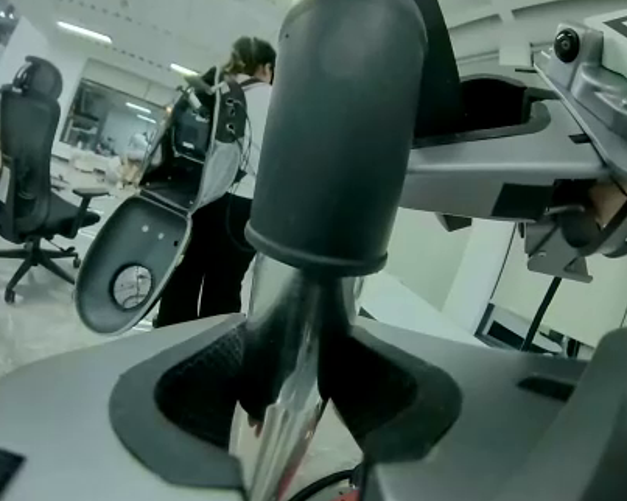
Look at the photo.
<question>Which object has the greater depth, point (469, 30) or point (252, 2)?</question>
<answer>Point (252, 2)</answer>
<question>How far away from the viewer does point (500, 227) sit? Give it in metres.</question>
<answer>1.21 m</answer>
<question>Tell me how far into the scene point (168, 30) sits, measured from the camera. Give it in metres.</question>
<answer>2.22 m</answer>
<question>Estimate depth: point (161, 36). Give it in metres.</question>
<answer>2.38 m</answer>
